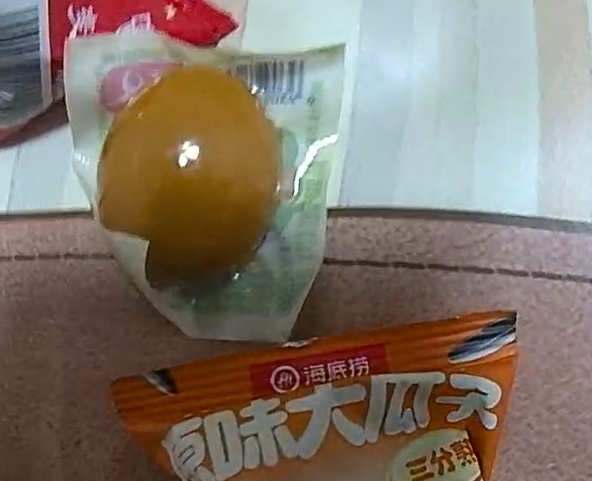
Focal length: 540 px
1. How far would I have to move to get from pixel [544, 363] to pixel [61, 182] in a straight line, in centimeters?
13.7 cm.
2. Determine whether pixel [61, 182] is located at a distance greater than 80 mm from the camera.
Yep.
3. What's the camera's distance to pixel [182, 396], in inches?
3.3 in.
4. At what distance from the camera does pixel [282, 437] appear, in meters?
0.080 m.
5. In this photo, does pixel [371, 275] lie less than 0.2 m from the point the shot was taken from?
Yep.
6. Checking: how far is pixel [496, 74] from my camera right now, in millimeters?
130 mm.
